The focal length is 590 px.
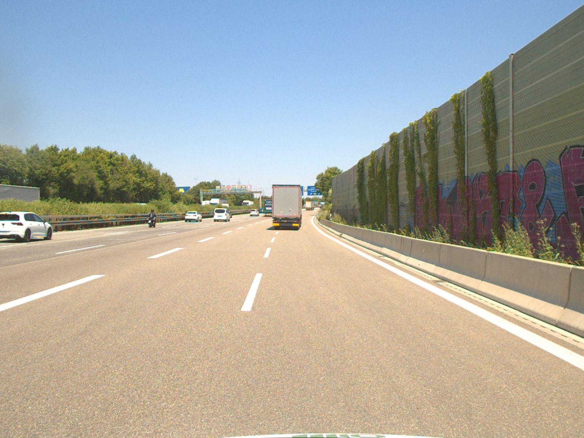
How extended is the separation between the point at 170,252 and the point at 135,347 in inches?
691

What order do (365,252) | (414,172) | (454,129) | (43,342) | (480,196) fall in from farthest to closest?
(414,172), (365,252), (454,129), (480,196), (43,342)

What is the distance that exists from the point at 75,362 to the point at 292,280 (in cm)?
816

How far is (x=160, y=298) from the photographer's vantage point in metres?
10.9

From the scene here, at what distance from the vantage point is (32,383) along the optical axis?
5.49 m

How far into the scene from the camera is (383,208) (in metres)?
35.4

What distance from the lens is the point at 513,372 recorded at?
5.93 m

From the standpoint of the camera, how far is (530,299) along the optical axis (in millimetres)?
9494

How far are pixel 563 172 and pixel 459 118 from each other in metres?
7.79

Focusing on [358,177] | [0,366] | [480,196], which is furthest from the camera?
[358,177]

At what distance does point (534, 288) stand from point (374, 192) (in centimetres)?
2946

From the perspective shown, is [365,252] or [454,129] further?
[365,252]

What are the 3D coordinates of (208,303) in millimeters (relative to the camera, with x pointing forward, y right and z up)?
(10374, -1459, -1402)

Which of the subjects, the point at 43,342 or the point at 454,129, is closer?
the point at 43,342

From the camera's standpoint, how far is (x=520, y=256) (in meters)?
12.1

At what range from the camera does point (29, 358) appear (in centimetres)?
640

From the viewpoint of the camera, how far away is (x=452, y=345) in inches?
280

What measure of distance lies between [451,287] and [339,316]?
475 centimetres

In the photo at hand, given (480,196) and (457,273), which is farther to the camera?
(480,196)

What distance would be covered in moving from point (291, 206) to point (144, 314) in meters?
43.9

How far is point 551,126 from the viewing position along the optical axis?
43.3ft

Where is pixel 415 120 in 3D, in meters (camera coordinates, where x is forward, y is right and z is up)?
(26.54, 5.62, 4.22)

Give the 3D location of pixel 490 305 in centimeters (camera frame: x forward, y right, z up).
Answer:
(1028, 349, -145)
